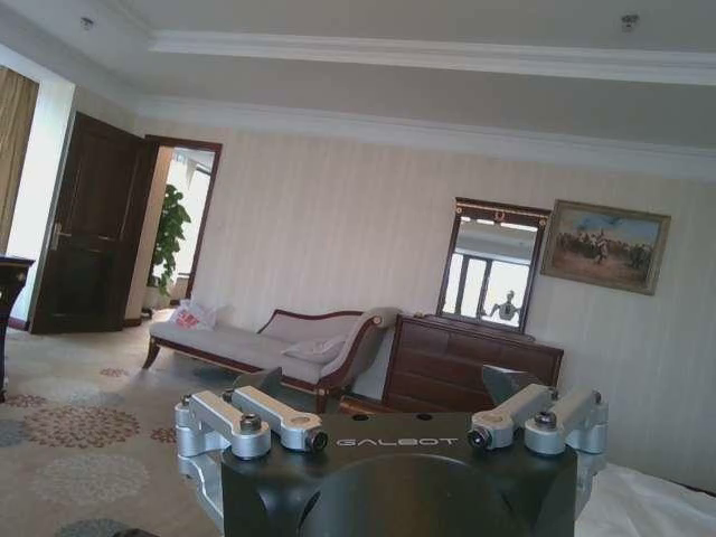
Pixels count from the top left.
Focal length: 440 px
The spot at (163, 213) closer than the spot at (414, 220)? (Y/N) N
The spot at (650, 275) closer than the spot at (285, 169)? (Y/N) Y
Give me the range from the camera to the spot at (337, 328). 11.9 ft
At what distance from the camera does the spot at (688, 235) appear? 10.2 ft
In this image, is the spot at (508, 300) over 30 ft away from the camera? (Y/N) N
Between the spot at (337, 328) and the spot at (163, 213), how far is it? 8.9 ft
